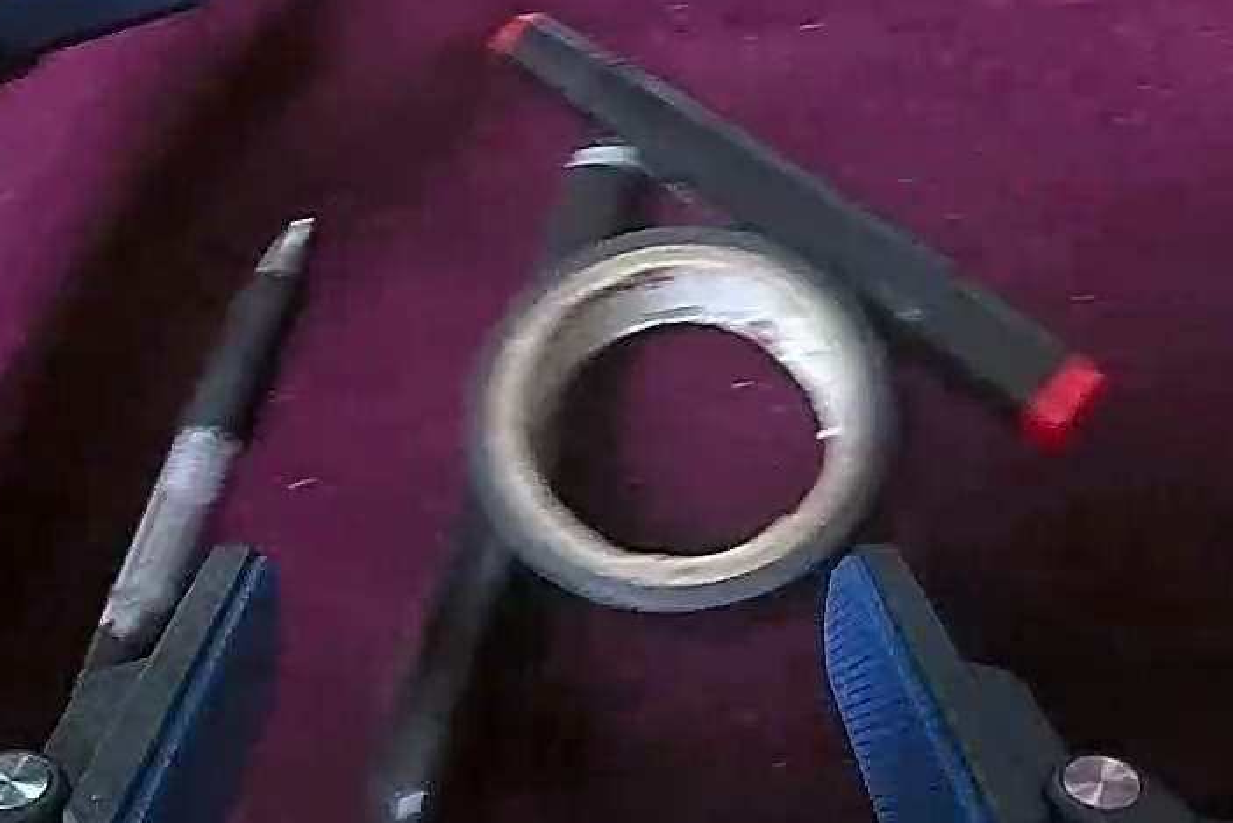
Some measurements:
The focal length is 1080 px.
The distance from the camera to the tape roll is 16.8cm.
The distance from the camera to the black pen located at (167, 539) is 20.0cm.
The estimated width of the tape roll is 6.2cm.
